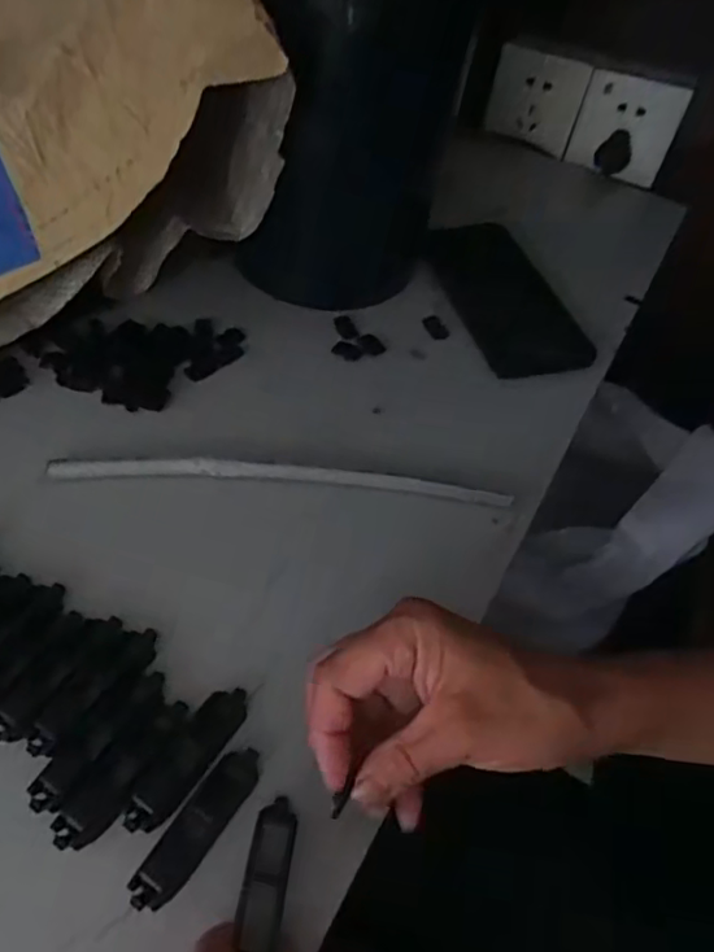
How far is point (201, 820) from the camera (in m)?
0.305
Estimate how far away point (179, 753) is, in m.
0.321
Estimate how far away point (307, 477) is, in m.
0.420
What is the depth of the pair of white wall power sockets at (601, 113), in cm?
66.3
